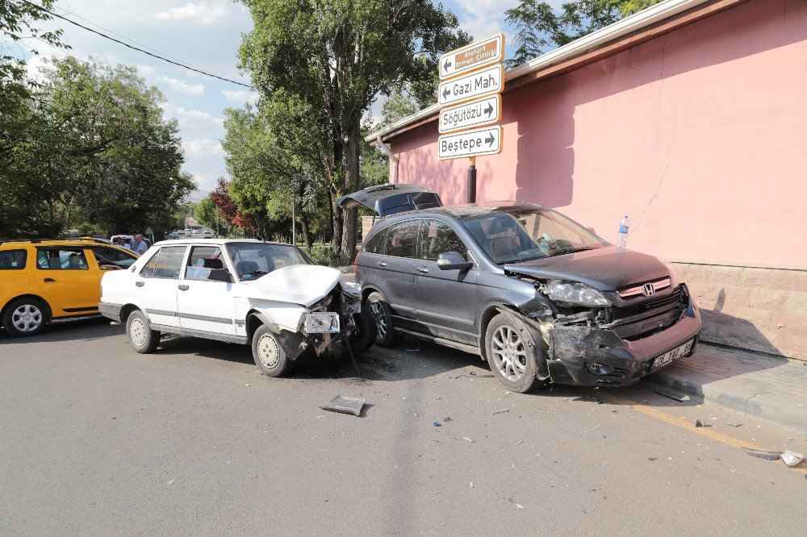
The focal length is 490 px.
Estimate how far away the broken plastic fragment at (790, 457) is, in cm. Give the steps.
Edges: (779, 453), (804, 461)
Actual span ≈ 17.2 cm
Span in the image = √((804 − 779)² + (461 − 453)²) = 26 px
Depth = focal length × actual span / span in the image = 490 × 17.2 / 26 = 324.2 cm
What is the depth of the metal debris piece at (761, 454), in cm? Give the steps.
Edges: (745, 452), (780, 456)
Actual span ≈ 25.2 cm
Span in the image = √((780 − 745)² + (456 − 452)²) = 35 px
Depth = focal length × actual span / span in the image = 490 × 25.2 / 35 = 352.8 cm
